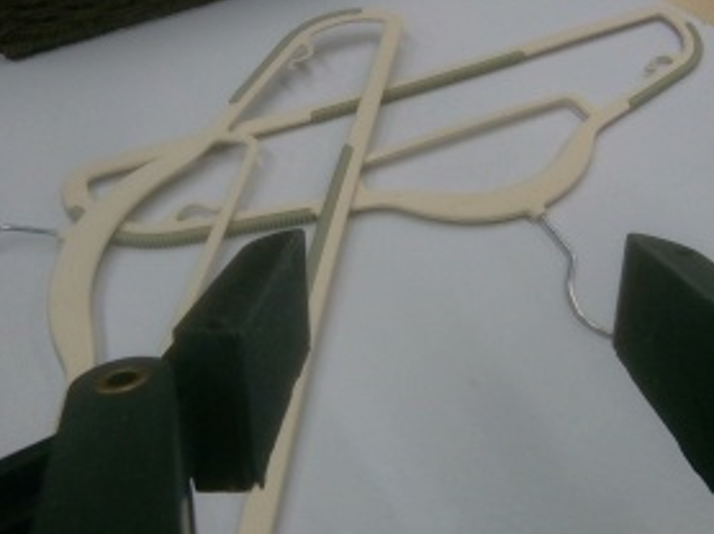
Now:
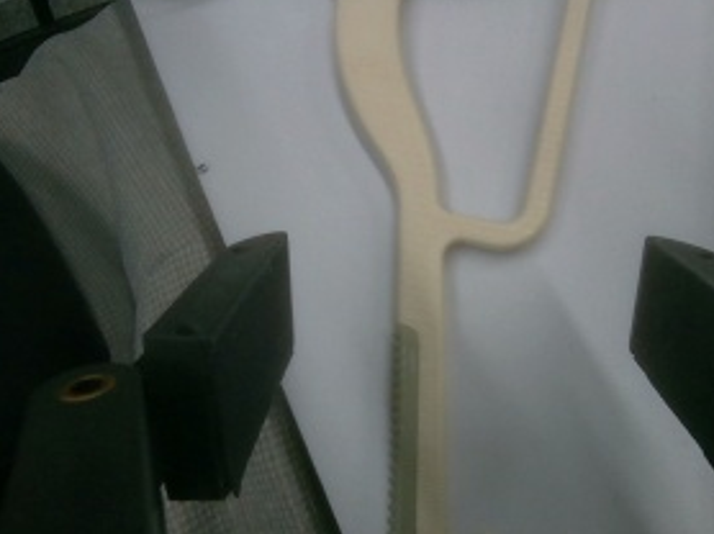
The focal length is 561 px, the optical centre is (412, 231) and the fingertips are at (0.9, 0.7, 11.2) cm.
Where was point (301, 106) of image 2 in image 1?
[19, 329]
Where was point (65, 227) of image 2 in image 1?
out of view
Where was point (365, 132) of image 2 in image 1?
[56, 344]
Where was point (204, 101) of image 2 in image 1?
out of view
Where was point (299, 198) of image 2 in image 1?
[2, 391]
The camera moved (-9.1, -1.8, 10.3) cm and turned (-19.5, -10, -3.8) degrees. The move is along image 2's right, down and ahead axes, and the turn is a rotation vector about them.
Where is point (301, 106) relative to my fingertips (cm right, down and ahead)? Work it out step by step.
Same point in image 1: (19, 329)
Lens distortion: small
With the camera's turn undone = (19, 329) rotated by (19.5, 10, 3.8) degrees = (150, 115)
Parallax in x = 150 - 301 = -151 px
Pixels from centre = 150 - 412 = -262 px
Depth = (focal length * move right - pixels from centre * move ahead) / parallax = (561 * (-9.1) - (-262) * 10.3) / (-151) = (-5105.1 - (-2698.6)) / (-151) = -2406.5 / (-151) = 15.9 cm
Right of the camera = (x - centre x) * depth / focal length = (301 - 412) * 15.9 / 561 = -3.1 cm
Down from the camera = (y - centre y) * depth / focal length = (106 - 231) * 15.9 / 561 = -3.5 cm
From the fingertips = (right, down, depth) - fingertips = (-3.1, -3.5, 15.9) - (0.9, 0.7, 11.2) = (-4.0, -4.2, 4.7) cm
If I closed now, would that point be between the fingertips? no
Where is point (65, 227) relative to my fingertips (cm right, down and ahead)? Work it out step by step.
Same point in image 1: out of view, so can't triangulate
Depth ≈ 22.1 cm
Right of the camera = (x - centre x) * depth / focal length = (65 - 412) * 22.1 / 561 = -13.7 cm
Down from the camera = (y - centre y) * depth / focal length = (227 - 231) * 22.1 / 561 = -0.2 cm
From the fingertips = (right, down, depth) - fingertips = (-13.7, -0.2, 22.1) - (0.9, 0.7, 11.2) = (-14.6, -0.9, 10.9) cm
If I closed now, would that point be between the fingertips? no
